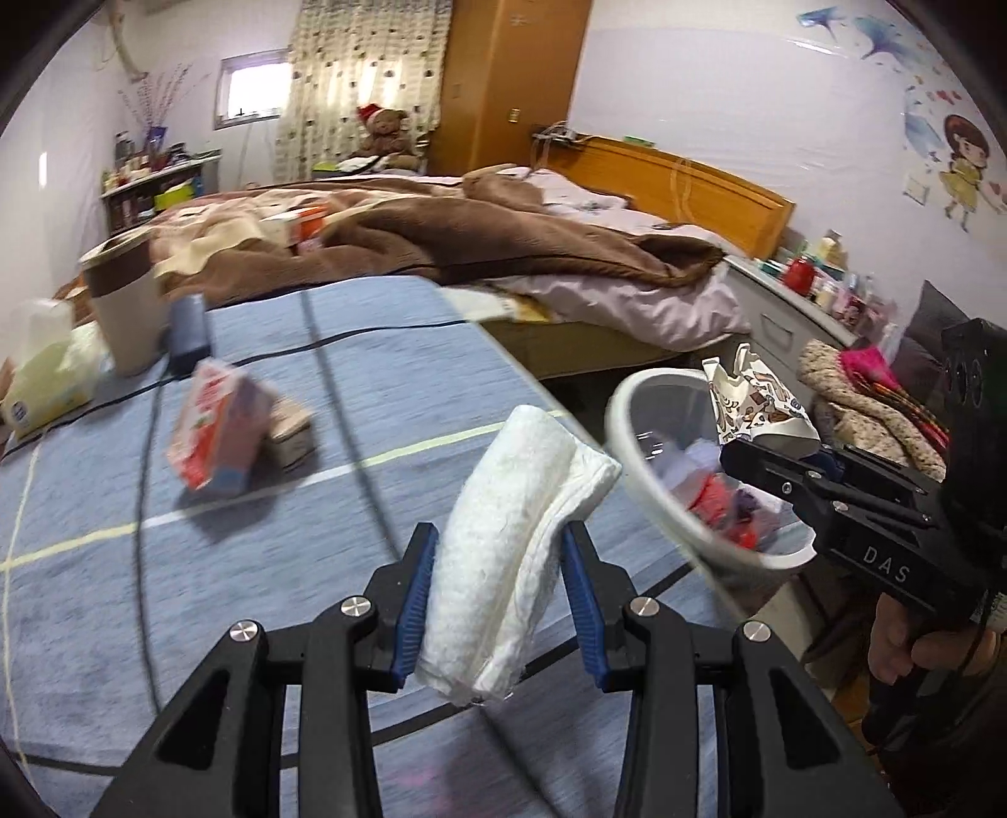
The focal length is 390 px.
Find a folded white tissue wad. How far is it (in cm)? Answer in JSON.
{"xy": [510, 542], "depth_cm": 10.2}
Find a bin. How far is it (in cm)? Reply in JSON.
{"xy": [636, 479], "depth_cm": 25.3}
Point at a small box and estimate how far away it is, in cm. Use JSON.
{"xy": [292, 431], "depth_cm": 20.4}
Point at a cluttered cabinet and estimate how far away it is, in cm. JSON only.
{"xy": [812, 296], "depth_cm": 68.5}
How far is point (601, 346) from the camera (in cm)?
80.2
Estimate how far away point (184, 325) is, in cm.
27.8
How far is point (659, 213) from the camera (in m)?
1.254
